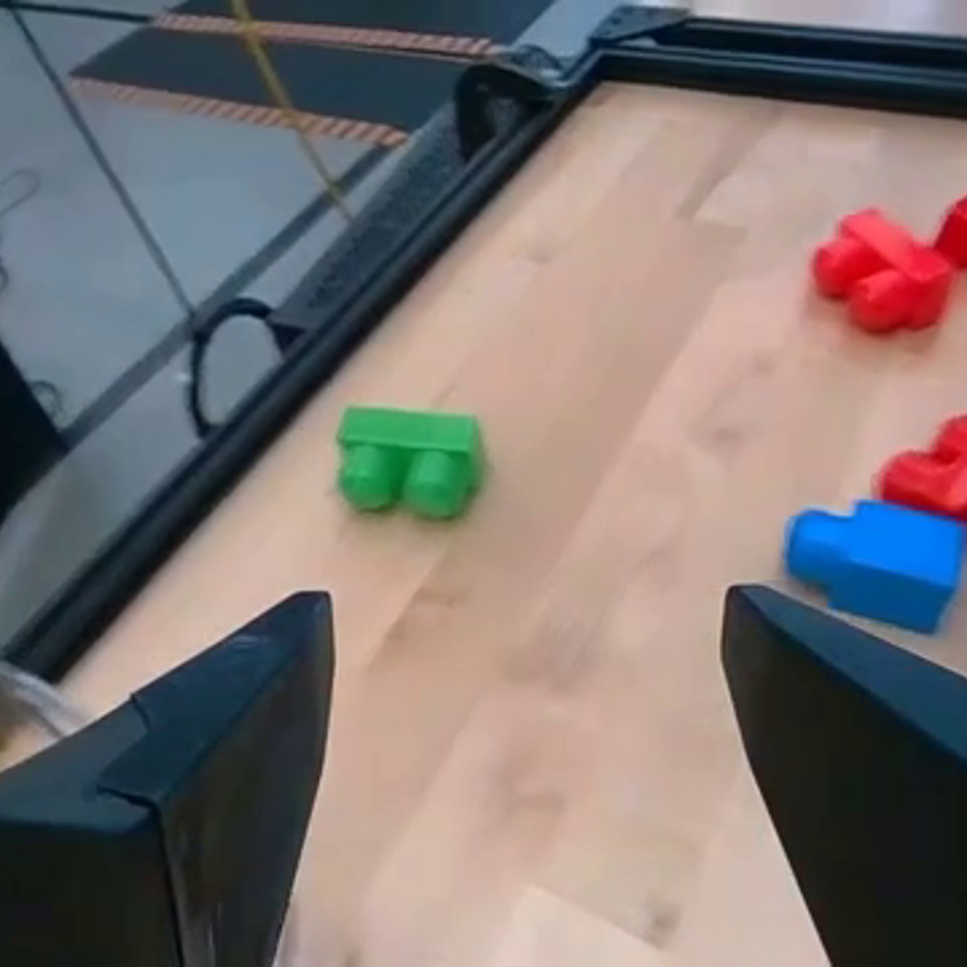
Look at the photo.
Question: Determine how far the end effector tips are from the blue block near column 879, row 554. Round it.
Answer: Something like 0.25 metres.

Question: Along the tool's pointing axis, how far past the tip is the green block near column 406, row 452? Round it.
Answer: Close to 0.27 metres.

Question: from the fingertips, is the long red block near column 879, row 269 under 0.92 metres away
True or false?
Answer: true

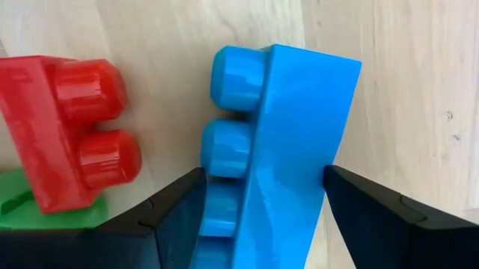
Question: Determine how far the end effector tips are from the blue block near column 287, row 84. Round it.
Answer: Something like 0.04 metres.

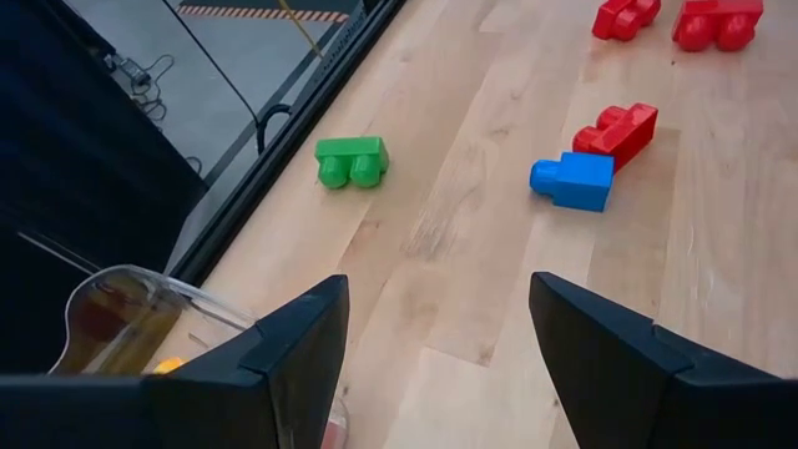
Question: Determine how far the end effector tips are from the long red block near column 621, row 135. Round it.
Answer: Something like 0.28 metres.

